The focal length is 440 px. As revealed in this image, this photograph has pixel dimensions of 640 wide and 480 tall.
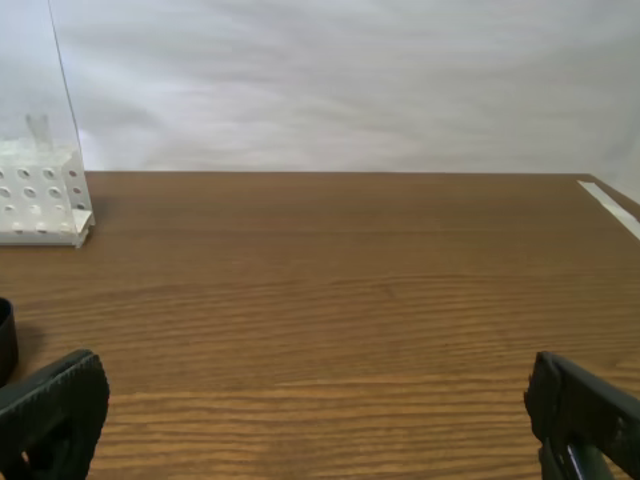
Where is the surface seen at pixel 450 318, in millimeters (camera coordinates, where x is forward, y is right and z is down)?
(385, 115, 69)

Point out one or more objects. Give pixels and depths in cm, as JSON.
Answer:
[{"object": "white wall", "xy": [356, 80], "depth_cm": 57.9}]

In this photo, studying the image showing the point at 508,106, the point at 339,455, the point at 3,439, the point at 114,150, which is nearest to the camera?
the point at 3,439

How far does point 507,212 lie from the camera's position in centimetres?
57.4

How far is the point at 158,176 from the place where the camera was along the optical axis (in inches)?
23.30

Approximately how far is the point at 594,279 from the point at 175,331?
0.420m

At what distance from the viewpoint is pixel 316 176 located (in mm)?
631

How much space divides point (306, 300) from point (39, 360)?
0.689ft

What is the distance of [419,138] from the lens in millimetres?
636

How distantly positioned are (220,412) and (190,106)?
414mm

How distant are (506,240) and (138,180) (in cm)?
47.1

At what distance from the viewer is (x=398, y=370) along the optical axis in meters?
0.331

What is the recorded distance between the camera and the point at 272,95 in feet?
1.880

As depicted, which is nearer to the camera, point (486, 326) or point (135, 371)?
point (135, 371)

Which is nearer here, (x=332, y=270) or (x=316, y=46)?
(x=332, y=270)

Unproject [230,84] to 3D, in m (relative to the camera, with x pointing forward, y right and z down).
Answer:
(0.558, -0.115, -0.199)

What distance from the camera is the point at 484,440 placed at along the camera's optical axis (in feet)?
0.929

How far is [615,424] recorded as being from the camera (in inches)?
2.76
